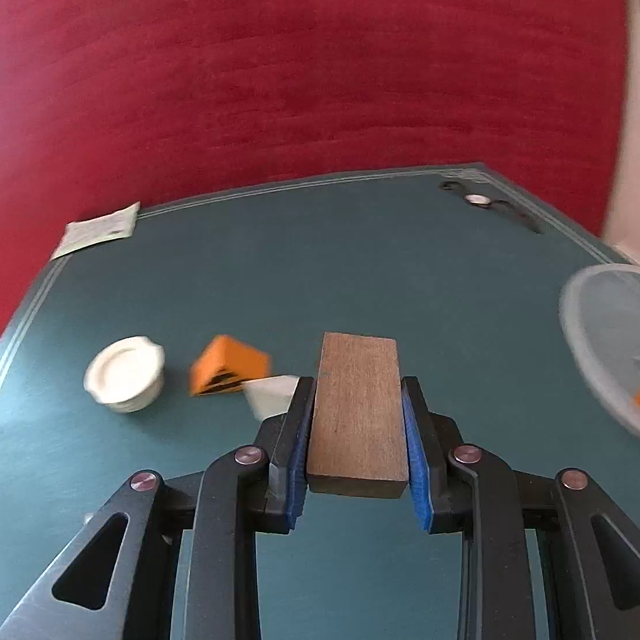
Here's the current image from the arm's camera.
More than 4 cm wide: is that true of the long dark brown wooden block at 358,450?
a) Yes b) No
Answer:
b)
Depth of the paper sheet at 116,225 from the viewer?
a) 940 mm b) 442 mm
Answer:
b)
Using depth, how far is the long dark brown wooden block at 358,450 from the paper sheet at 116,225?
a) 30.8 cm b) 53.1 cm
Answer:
b)
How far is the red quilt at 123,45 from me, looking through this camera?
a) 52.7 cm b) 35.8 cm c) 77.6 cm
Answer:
b)
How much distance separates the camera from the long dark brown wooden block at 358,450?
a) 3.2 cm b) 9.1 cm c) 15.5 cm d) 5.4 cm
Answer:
b)
